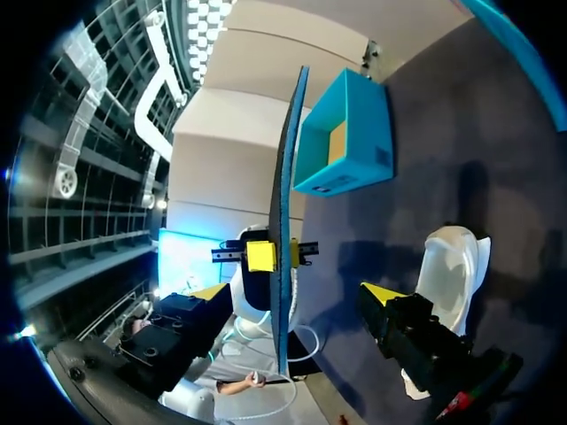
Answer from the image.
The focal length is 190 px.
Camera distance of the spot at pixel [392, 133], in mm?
394 mm.
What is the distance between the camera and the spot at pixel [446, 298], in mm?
194 mm.
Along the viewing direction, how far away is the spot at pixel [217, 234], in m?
1.820 m.
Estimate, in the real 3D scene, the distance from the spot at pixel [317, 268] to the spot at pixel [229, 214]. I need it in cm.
138.6 cm.
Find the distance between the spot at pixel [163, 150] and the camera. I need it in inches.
161.5 in.
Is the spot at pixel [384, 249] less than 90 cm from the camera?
Yep.
